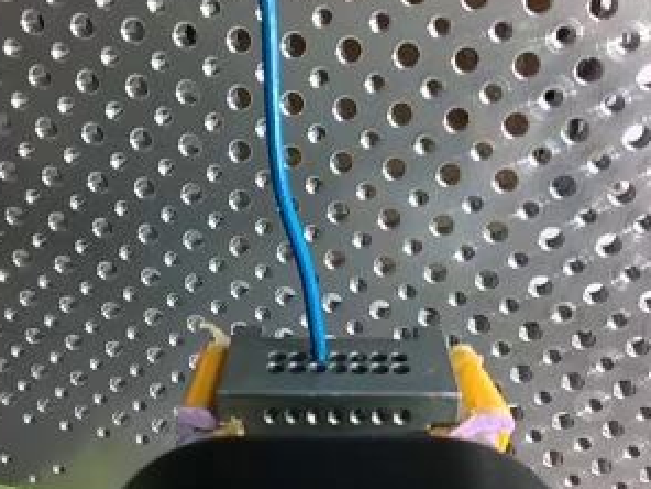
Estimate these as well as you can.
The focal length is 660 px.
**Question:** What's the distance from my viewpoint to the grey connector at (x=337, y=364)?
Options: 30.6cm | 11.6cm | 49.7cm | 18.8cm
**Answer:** 11.6cm

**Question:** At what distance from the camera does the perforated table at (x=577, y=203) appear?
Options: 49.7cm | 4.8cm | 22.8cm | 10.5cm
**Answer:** 22.8cm

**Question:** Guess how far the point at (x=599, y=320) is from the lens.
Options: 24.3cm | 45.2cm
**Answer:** 24.3cm

